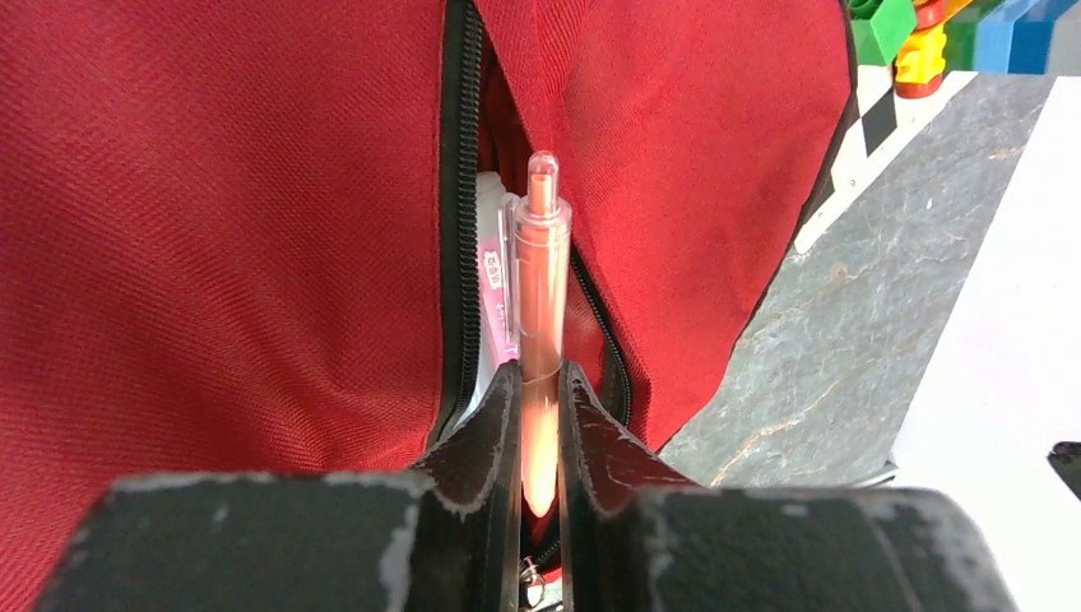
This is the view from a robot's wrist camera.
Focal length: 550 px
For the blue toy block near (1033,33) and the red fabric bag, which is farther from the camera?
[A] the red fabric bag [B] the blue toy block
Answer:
B
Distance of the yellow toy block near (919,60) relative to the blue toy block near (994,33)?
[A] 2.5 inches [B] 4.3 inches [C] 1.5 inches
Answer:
C
